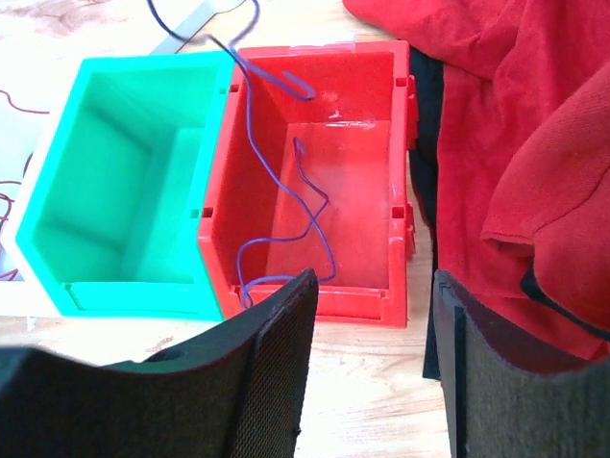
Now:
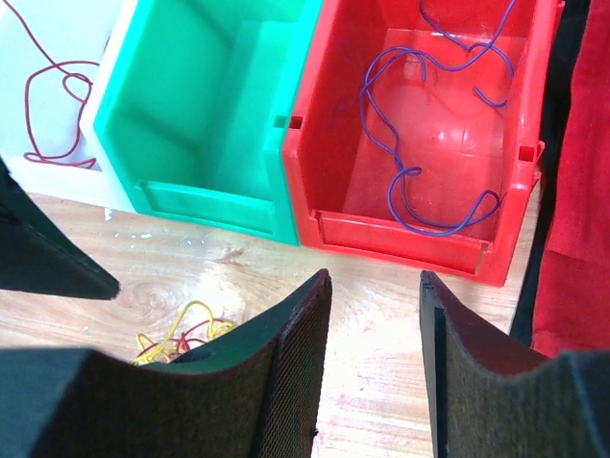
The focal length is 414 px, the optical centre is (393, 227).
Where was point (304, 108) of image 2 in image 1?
[214, 199]
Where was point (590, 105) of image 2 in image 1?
[454, 167]
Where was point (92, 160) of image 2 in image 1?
[14, 271]
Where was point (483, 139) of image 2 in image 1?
[377, 206]
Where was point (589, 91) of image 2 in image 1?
[452, 157]
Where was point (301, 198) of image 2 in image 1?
[219, 276]
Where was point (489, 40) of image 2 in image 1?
[373, 125]
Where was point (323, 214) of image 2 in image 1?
[242, 288]
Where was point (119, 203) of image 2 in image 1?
[43, 310]
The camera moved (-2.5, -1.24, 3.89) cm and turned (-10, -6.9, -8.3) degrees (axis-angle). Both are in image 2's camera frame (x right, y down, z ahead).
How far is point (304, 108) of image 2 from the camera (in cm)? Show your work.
Match in image 1: (214, 199)
Lens distortion: small
With the camera's turn undone = (214, 199) rotated by (10, 6.9, 8.3) degrees = (277, 106)
Parallax in x = 277 − 304 = -27 px
Pixels from centre = 277 − 393 = -116 px
Depth = (focal length × move right − pixels from centre × move ahead) / parallax = (414 × (-2.5) − (-116) × 3.89) / (-27) = (-1035 − (-451.24)) / (-27) = -583.76 / (-27) = 21.6 cm
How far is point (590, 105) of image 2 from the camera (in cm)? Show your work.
Match in image 1: (454, 167)
Lens distortion: small
With the camera's turn undone = (454, 167) rotated by (10, 6.9, 8.3) degrees = (524, 102)
Parallax in x = 524 − 590 = -66 px
Pixels from centre = 524 − 393 = 131 px
Depth = (focal length × move right − pixels from centre × move ahead) / parallax = (414 × (-2.5) − 131 × 3.89) / (-66) = (-1035 − 509.59) / (-66) = -1544.59 / (-66) = 23.4 cm
